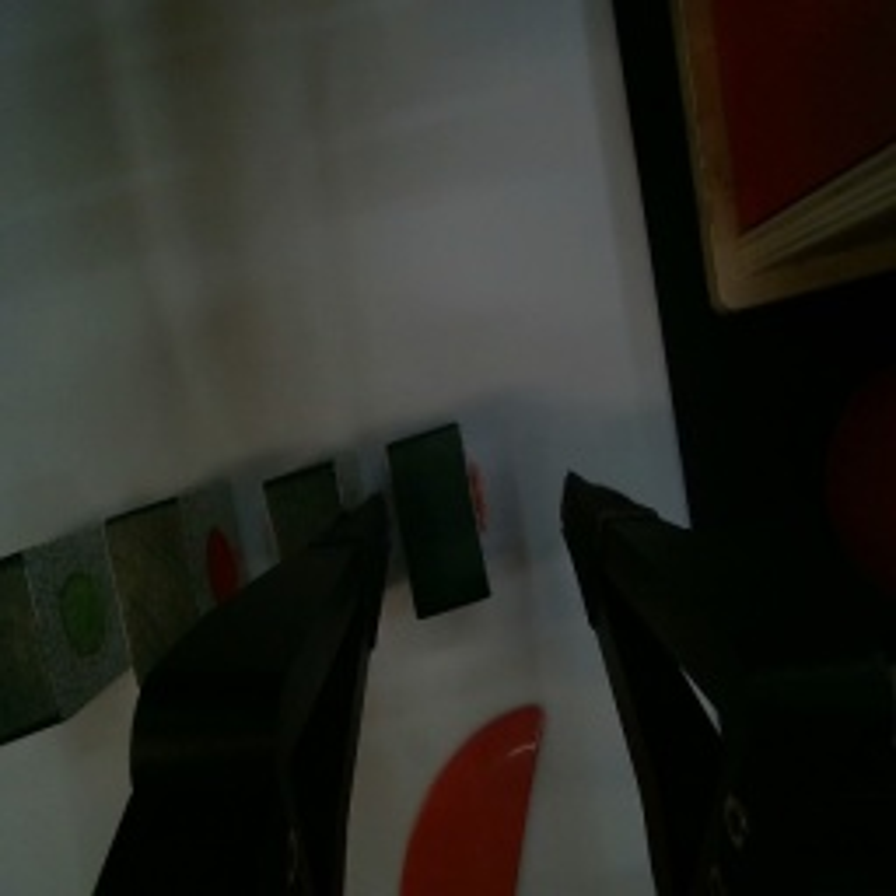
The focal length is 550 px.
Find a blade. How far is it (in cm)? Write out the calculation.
Pixel: (474, 806)
Endpoints: (429, 793), (526, 809)
Size in the image = √((526 - 429)² + (809 - 793)²) = 98 px
True size ≈ 3.3 cm
Distance from the camera = focal length · true size / size in the image = 550 · 3.3 / 98 = 18.5 cm
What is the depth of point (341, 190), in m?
0.177
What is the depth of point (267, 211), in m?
0.177
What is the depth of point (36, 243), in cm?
17.5
